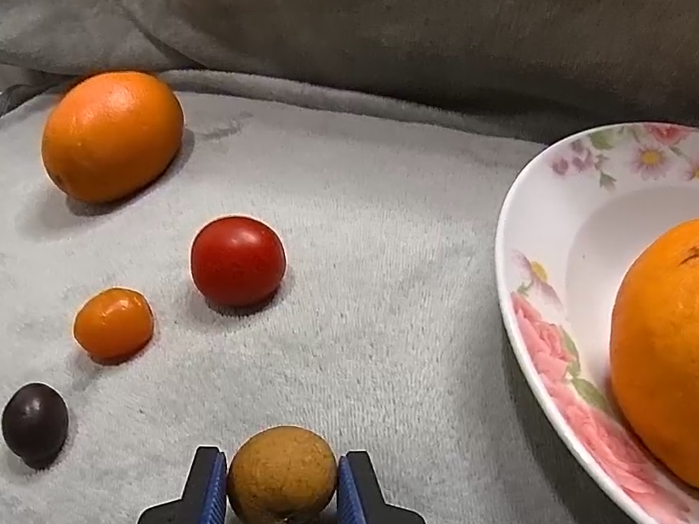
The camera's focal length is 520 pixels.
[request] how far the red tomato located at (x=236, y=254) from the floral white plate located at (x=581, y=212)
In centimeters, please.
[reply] It's about 11.9cm.
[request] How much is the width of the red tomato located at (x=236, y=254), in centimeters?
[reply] Probably around 3.2cm.
